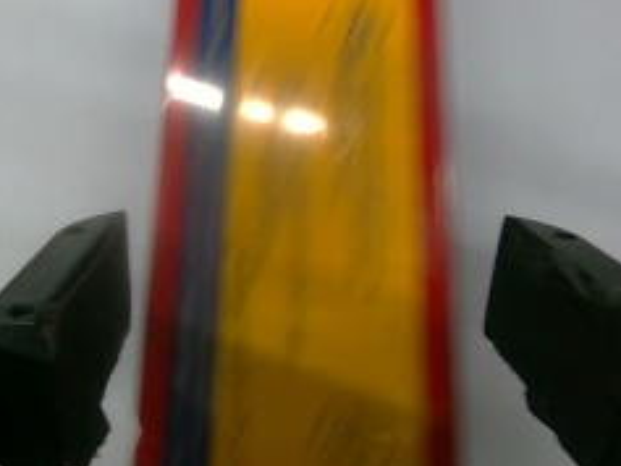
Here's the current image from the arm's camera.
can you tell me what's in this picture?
it's a blurry close-up of a shiny, long, multicoloured item on a pale surface, with a dark gripper finger on either side.
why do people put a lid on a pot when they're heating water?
the lid keeps the heat in, so the water boils faster.
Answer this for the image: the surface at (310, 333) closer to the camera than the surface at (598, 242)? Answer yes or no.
Yes
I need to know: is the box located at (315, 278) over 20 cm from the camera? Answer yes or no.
No
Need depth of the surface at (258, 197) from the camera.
11.8 cm
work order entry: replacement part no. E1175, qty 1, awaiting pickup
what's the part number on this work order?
part no. E1175
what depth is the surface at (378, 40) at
12.7 cm
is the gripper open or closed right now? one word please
open
